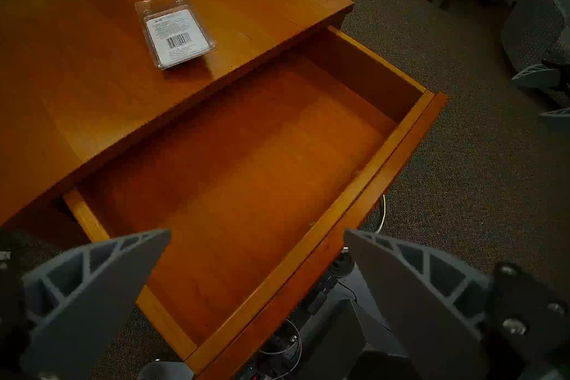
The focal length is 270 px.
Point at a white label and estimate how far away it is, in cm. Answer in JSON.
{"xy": [178, 37], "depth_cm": 29.9}
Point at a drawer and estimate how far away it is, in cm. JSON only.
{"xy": [256, 179], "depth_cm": 35.3}
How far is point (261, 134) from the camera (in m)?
0.391
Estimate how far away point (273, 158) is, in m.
0.373
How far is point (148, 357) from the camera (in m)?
0.628
